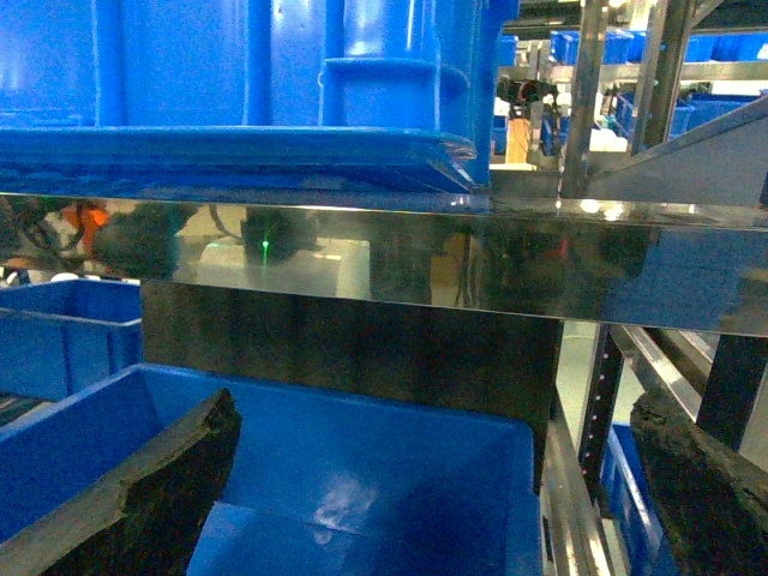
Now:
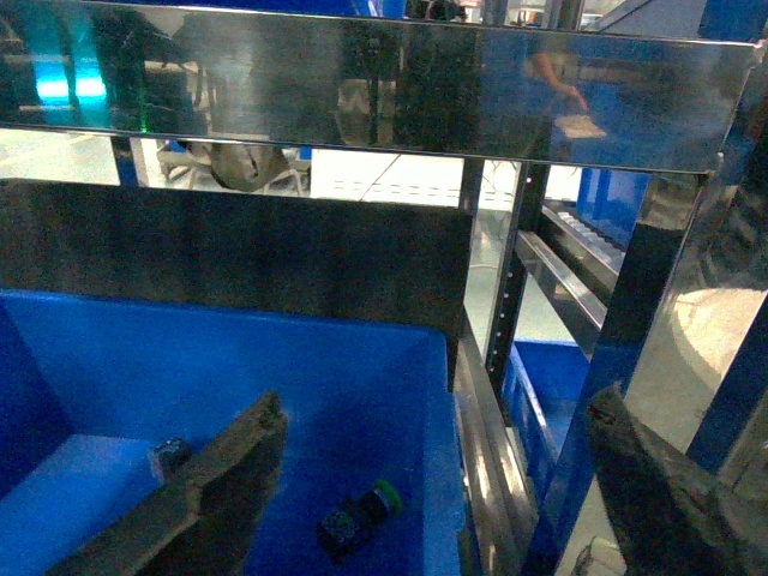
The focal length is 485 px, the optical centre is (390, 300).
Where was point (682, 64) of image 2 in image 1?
[734, 251]
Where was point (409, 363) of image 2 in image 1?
[495, 455]
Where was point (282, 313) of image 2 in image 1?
[375, 398]
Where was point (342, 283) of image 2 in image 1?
[431, 373]
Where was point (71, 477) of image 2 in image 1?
hidden
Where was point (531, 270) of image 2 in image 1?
[627, 354]
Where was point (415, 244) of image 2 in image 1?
[502, 338]
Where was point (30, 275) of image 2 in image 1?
[166, 353]
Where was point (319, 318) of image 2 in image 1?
[409, 405]
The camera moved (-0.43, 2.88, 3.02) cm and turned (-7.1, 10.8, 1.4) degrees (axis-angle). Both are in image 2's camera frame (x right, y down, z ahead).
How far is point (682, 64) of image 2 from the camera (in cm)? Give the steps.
In image 1: (734, 251)
Lens distortion: small
With the camera's turn undone = (734, 251) rotated by (7.1, -10.8, -1.4) degrees = (615, 191)
Parallax in y = 191 - 64 = 127 px
Pixels from centre = 191 - 300 = -109 px
Depth = (focal length * move down - pixels from centre * move ahead) / parallax = (485 * 2.88 - (-109) * 3.02) / 127 = (1396.8 - (-329.18)) / 127 = 1725.98 / 127 = 13.6 cm
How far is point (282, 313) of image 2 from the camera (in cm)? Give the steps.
In image 1: (375, 398)
Lens distortion: small
With the camera's turn undone = (375, 398) rotated by (7.1, -10.8, -1.4) degrees = (285, 340)
Parallax in y = 340 - 313 = 27 px
Pixels from centre = 340 - 300 = 40 px
Depth = (focal length * move down - pixels from centre * move ahead) / parallax = (485 * 2.88 - 40 * 3.02) / 27 = (1396.8 - 120.8) / 27 = 1276 / 27 = 47.3 cm
